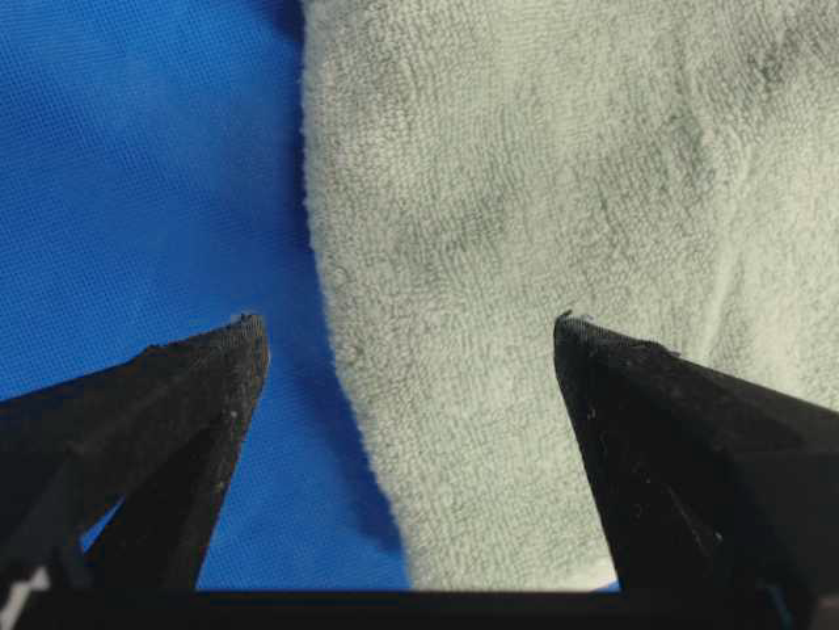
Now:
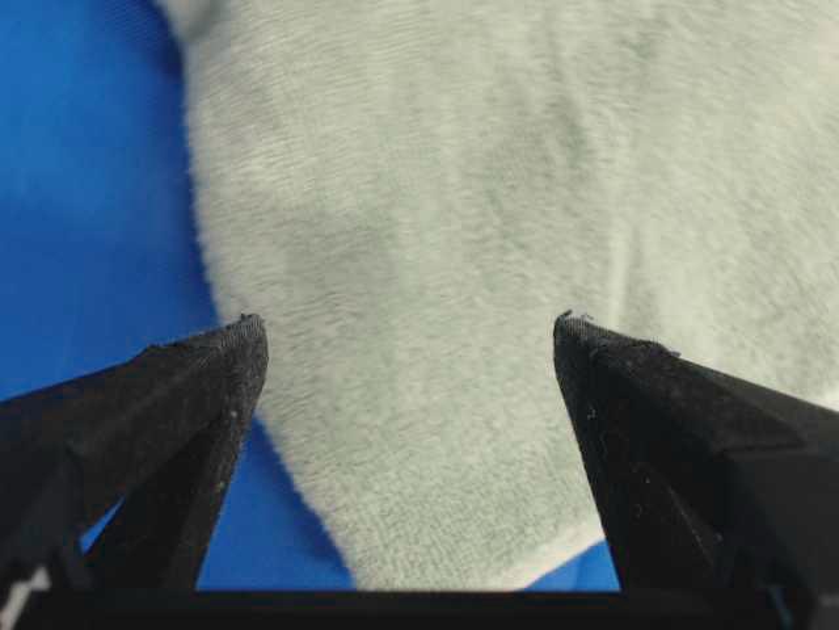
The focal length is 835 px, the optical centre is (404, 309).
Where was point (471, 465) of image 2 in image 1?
[544, 470]
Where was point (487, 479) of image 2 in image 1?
[556, 486]
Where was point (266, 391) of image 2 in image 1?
[361, 371]
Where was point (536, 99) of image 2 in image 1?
[658, 108]
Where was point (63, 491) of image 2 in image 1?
on the gripper
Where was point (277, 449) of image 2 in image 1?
[360, 427]
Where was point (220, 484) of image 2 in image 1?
on the gripper
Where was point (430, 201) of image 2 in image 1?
[543, 198]
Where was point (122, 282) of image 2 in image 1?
[210, 237]
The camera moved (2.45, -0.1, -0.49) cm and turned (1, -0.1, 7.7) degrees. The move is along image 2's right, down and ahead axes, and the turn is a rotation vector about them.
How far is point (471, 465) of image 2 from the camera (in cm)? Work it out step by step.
Match in image 1: (544, 470)
Lens distortion: small
With the camera's turn undone = (544, 470) rotated by (-1, 0.1, -7.7) degrees = (567, 465)
Disparity in x = 567 - 471 = 96 px
Pixels from centre = 567 - 404 = 163 px
Depth = (focal length * move right - pixels from centre * move ahead) / disparity = (835 * 2.45 - 163 * (-0.49)) / 96 = (2045.75 - (-79.87)) / 96 = 2125.62 / 96 = 22.1 cm
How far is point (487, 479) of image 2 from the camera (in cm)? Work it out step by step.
Match in image 1: (556, 486)
Lens distortion: small
With the camera's turn undone = (556, 486) rotated by (-1, 0.1, -7.7) degrees = (581, 479)
Disparity in x = 581 - 487 = 94 px
Pixels from centre = 581 - 404 = 177 px
Depth = (focal length * move right - pixels from centre * move ahead) / disparity = (835 * 2.45 - 177 * (-0.49)) / 94 = (2045.75 - (-86.73)) / 94 = 2132.48 / 94 = 22.7 cm
